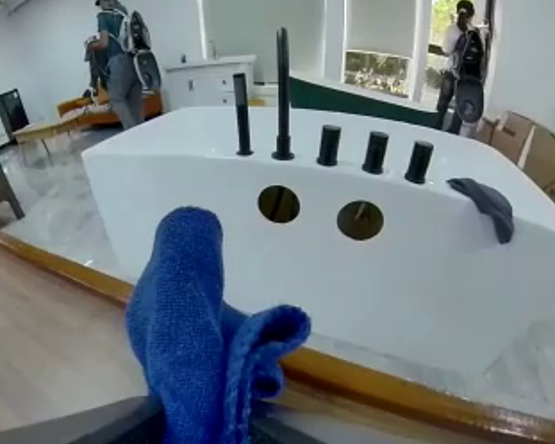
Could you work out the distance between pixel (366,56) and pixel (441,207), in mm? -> 3381 millimeters.
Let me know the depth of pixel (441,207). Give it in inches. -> 23.9 inches.
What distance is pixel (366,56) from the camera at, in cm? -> 323.7 centimeters.
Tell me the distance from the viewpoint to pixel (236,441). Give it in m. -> 0.070 meters.
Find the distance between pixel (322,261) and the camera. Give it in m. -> 0.768 meters.
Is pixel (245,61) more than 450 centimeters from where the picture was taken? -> No.
